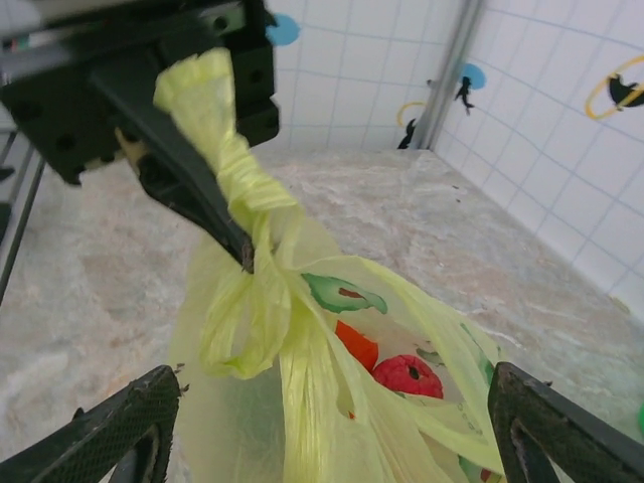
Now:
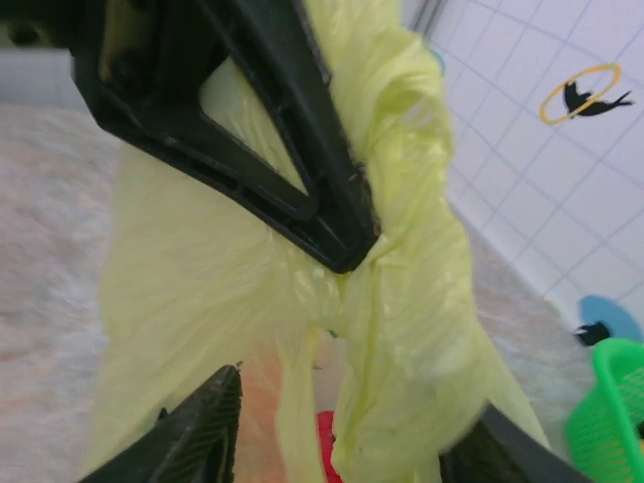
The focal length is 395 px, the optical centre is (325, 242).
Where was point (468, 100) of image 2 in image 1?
[511, 106]
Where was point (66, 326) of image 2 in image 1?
[159, 320]
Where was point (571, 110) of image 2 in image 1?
[617, 102]
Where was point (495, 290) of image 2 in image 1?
[553, 287]
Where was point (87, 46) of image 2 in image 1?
moved
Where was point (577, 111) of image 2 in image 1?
[624, 102]
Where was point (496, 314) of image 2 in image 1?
[555, 309]
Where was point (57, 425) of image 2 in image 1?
hidden
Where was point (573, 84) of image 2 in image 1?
[616, 76]
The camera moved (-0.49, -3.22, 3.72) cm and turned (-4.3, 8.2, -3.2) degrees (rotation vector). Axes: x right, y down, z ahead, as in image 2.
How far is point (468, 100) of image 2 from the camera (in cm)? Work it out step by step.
Match in image 1: (511, 106)
Lens distortion: small
Without the rotation = (511, 106) rotated by (4.3, -8.2, 3.2) degrees = (458, 90)
Disparity in x = 458 - 468 = -10 px
Pixels from centre = 458 - 325 = 133 px
Depth = (focal length · move right - pixels from centre · move ahead) / disparity = (395 · (-0.49) - 133 · 3.72) / (-10) = (-193.55 - 494.76) / (-10) = -688.31 / (-10) = 68.8 cm
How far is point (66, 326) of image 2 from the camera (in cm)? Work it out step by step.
Match in image 1: (159, 320)
Lens distortion: small
Without the rotation = (159, 320) rotated by (4.3, -8.2, 3.2) degrees = (87, 283)
Disparity in y = 283 - 326 = -43 px
Pixels from centre = 283 - 242 = 41 px
Depth = (focal length · move down - pixels from centre · move ahead) / disparity = (395 · (-3.22) - 41 · 3.72) / (-43) = (-1271.9 - 152.52) / (-43) = -1424.42 / (-43) = 33.1 cm
